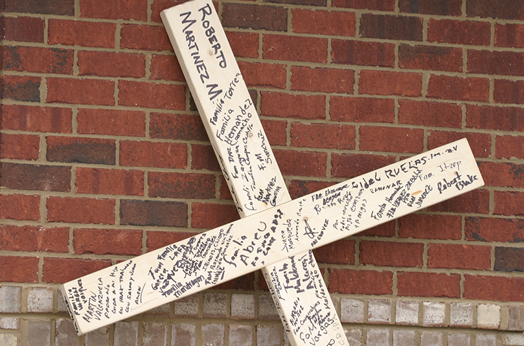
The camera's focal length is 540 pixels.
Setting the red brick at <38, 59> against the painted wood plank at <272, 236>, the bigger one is the painted wood plank.
